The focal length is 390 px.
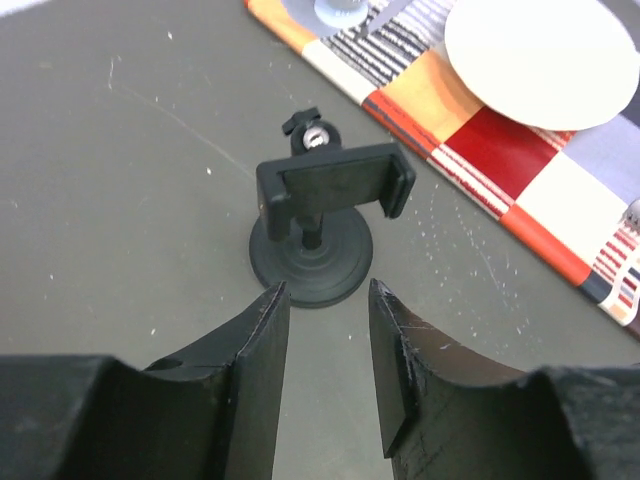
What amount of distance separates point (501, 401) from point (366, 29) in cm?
49.7

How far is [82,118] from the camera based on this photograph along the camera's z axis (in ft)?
1.321

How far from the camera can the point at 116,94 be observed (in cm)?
41.5

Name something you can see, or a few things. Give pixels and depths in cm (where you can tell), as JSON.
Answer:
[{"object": "white plate", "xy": [540, 55], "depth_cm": 44.5}, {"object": "phone stand", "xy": [323, 216]}, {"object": "checked cloth", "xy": [521, 190], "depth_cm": 39.0}]

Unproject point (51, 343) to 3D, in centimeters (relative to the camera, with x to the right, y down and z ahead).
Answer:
(-23.1, 8.7, 32.5)

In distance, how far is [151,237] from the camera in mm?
362

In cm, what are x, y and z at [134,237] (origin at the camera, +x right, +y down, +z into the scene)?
(-17.7, -0.3, 36.1)

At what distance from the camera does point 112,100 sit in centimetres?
41.2

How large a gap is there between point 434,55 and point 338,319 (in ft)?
1.056

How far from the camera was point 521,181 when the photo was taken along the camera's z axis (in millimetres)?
394

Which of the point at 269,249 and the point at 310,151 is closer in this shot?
the point at 310,151

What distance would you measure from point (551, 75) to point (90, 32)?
52.6 centimetres

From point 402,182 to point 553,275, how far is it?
0.872ft

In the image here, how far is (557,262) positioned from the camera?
14.34 inches

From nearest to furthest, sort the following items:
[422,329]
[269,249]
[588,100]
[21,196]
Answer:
[422,329]
[269,249]
[21,196]
[588,100]

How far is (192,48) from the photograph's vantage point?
1.450 feet

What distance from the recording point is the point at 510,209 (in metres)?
0.376

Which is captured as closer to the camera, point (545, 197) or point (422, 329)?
point (422, 329)
